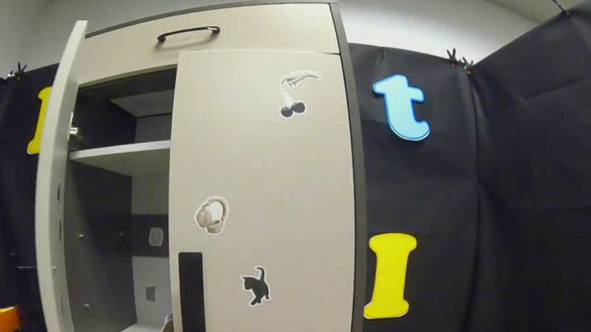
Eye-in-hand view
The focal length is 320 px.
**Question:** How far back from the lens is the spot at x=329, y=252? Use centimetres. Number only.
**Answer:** 41.6

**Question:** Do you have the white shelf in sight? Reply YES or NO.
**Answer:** YES

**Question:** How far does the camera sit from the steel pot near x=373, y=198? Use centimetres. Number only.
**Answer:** No steel pot in this image

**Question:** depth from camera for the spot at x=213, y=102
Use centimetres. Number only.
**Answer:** 46.6

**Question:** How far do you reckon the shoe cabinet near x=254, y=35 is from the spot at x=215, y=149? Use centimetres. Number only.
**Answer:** 25.2

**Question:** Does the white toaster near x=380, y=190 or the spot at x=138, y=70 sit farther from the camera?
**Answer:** Not in view

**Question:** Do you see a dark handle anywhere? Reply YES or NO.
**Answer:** YES

